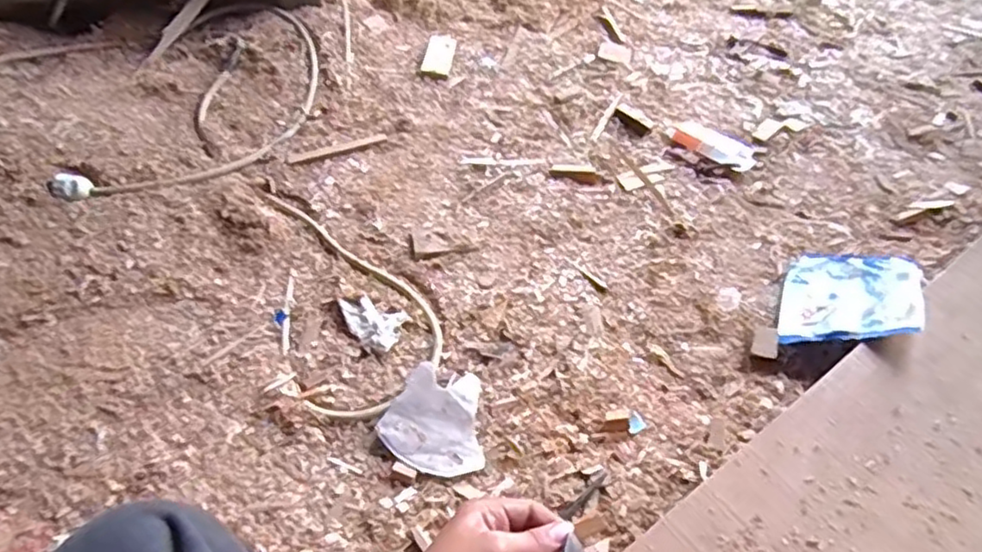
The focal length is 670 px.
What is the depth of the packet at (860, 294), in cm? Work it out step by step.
Edges: (779, 300), (922, 293)
True size: about 17.9 cm
Apparent size = sqrt((922 - 779)^2 + (300 - 293)^2) = 143 px
Depth = focal length * true size / apparent size = 670 * 17.9 / 143 = 83.9 cm
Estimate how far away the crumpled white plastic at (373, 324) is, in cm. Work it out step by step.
Edges: (337, 301), (401, 327)
True size: about 8.7 cm
Apparent size = sqrt((401 - 337)^2 + (327 - 301)^2) = 69 px
Depth = focal length * true size / apparent size = 670 * 8.7 / 69 = 84.5 cm
